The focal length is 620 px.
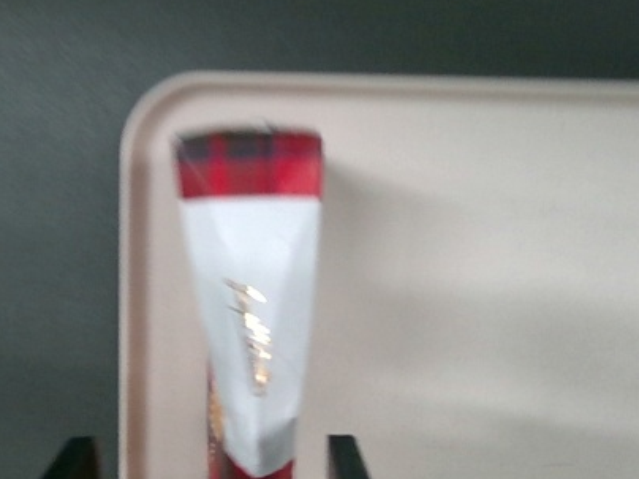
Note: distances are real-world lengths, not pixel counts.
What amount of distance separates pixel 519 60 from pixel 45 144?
0.209 m

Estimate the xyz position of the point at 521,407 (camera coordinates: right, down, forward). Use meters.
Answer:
(0.088, 0.074, 0.279)

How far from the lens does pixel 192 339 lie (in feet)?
0.888

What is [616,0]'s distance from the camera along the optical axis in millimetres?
272

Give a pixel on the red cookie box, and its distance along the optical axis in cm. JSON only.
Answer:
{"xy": [252, 285], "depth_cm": 15.2}

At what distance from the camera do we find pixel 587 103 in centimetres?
27.4

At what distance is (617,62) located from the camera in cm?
27.3

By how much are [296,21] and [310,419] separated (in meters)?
0.175

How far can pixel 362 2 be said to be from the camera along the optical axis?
0.875ft

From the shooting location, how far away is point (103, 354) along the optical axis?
0.271 metres

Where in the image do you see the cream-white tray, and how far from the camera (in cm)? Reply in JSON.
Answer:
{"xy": [530, 348], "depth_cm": 27.7}

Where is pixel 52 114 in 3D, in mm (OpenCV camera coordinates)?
(-119, -56, 263)

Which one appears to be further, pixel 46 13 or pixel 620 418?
pixel 620 418

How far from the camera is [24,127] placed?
0.863 ft

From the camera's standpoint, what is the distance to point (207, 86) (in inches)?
10.44

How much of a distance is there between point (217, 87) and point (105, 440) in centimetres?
16.9

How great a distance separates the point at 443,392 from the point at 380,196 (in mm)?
91
